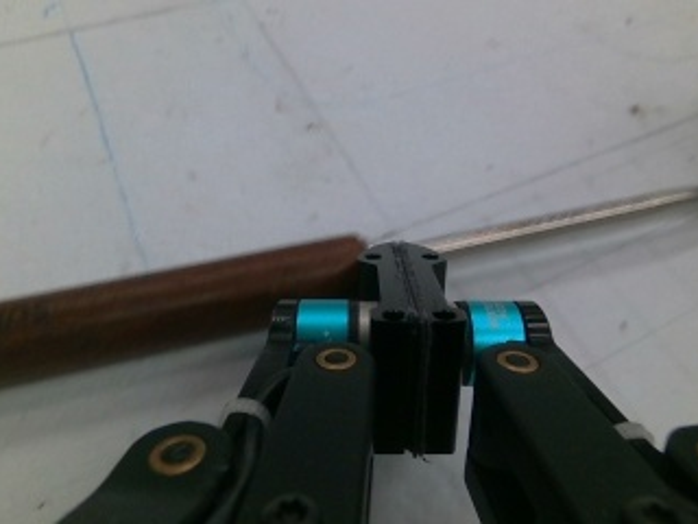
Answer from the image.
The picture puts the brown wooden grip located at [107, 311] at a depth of 4.1 in.
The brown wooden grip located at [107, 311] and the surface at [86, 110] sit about 3.1 in from each other.
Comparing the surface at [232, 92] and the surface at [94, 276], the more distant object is the surface at [232, 92].
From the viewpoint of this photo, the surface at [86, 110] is 5.9 in away.
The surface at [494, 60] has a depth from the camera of 7.0 in.
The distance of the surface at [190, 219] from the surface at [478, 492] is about 3.8 in.
